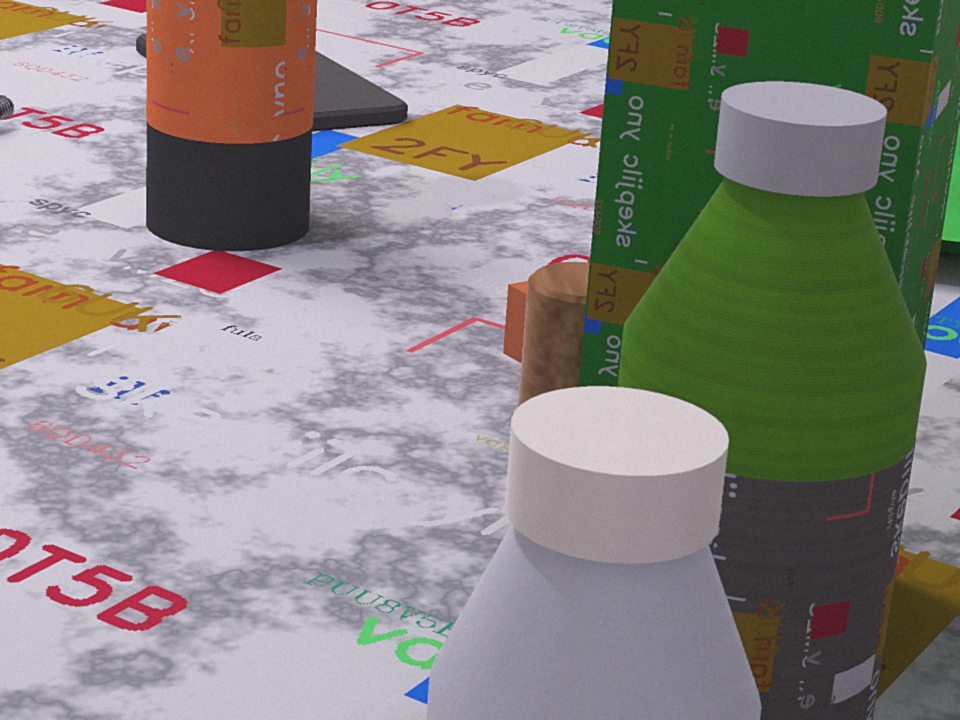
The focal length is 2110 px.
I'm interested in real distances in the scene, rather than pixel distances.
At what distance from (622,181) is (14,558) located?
184 mm

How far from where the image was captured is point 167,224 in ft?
2.482

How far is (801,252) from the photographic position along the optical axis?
37.8 cm

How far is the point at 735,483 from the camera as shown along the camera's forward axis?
38.3 centimetres

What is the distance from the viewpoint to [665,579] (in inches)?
11.25

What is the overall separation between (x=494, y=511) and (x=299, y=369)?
0.361 feet

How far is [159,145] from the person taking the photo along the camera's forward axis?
74.9cm

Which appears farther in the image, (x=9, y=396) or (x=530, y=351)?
(x=9, y=396)

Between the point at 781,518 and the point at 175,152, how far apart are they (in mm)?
408

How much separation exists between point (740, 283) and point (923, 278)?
131 millimetres

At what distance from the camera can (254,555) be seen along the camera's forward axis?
1.769 feet

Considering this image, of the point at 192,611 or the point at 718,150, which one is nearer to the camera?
the point at 718,150

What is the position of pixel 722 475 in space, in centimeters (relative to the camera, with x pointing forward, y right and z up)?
(28.8, 3.3, -1.6)

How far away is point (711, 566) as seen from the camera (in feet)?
0.967

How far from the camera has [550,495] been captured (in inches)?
11.09

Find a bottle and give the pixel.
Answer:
(795, 388)

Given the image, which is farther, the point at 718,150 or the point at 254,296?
the point at 254,296

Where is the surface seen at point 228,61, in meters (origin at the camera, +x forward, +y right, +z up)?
(0.727, -0.087, 0.103)
